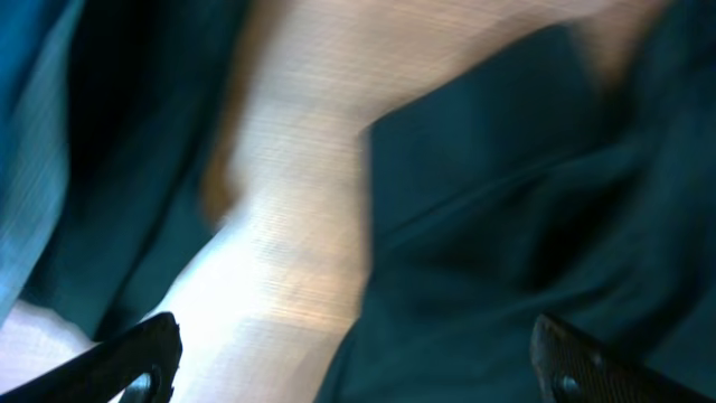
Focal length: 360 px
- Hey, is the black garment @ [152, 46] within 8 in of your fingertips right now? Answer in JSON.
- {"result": true}
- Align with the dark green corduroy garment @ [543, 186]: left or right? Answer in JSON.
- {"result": "right"}
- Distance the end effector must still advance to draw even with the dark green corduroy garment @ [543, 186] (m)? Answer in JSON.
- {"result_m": 0.128}
